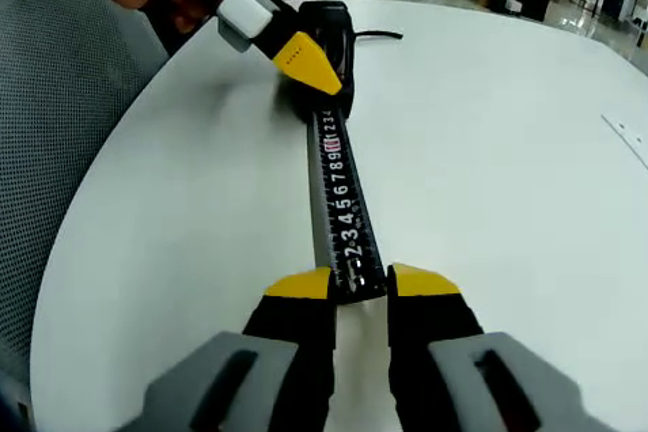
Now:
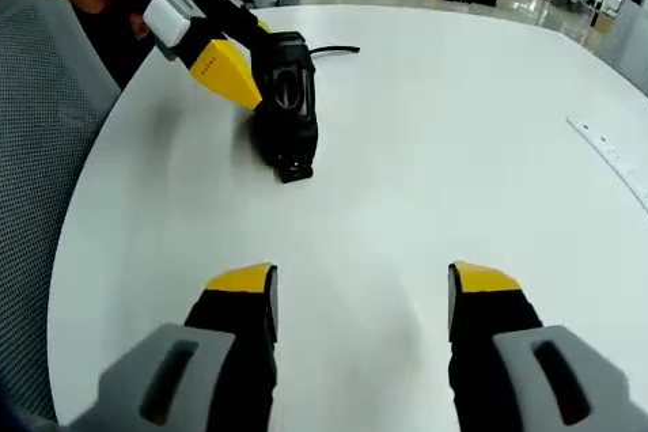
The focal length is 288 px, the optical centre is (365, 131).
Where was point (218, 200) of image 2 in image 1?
[248, 148]
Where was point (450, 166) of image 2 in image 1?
[482, 141]
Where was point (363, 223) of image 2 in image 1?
[388, 180]
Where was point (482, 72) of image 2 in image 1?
[522, 67]
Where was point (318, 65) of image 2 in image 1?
[361, 47]
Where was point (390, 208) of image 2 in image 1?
[418, 170]
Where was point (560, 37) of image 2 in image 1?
[602, 46]
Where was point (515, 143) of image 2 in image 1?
[549, 130]
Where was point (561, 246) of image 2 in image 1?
[591, 232]
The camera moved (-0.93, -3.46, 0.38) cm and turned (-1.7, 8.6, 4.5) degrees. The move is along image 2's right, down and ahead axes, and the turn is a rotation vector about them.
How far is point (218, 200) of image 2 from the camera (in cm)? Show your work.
Match in image 1: (248, 148)
Lens distortion: too large to triangulate
Depth by eye ≈ 18.1 cm
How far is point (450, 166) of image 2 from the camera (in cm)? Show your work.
Match in image 1: (482, 141)
Lens distortion: too large to triangulate
Depth by eye ≈ 23.8 cm
